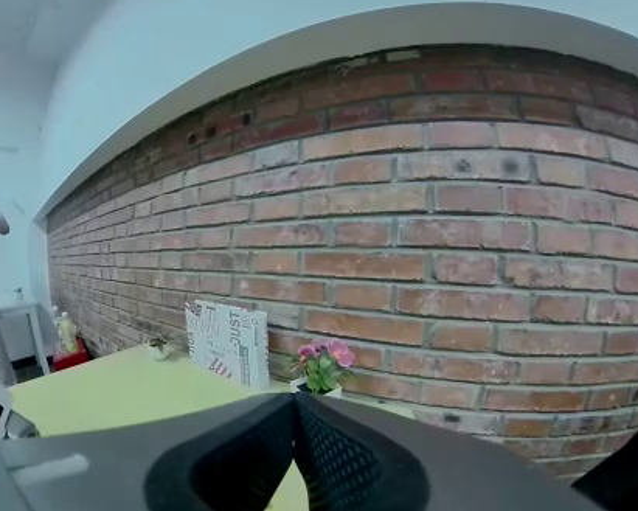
**Along the viewing direction, how far away is the point at (228, 367)?
A. 100 centimeters
B. 23 centimeters
C. 208 centimeters
D. 48 centimeters**
D. 48 centimeters

**Can you tell how far the point at (360, 125) is from the camera?
A. 85 centimeters
B. 43 centimeters
C. 168 centimeters**
B. 43 centimeters

**The point at (236, 163) to the point at (196, 404), how far?
A. 101 centimeters
B. 54 centimeters**
B. 54 centimeters

**From this vantage point, how far off is the point at (277, 367)?
A. 50 centimeters
B. 81 centimeters**
A. 50 centimeters

**Estimate the distance from the camera to the point at (196, 404).
A. 37 centimeters
B. 19 centimeters**
A. 37 centimeters

**Which has the larger depth value, the point at (379, 221) or the point at (236, 163)?
A. the point at (379, 221)
B. the point at (236, 163)**
B. the point at (236, 163)

**Tell me how far into the scene the point at (118, 123) sits, measured from the camera.
A. 31 centimeters
B. 52 centimeters
C. 89 centimeters
D. 152 centimeters**
B. 52 centimeters

**So how far is the point at (360, 125) from the point at (379, 221)?
A. 33 centimeters
B. 19 centimeters
C. 57 centimeters**
B. 19 centimeters

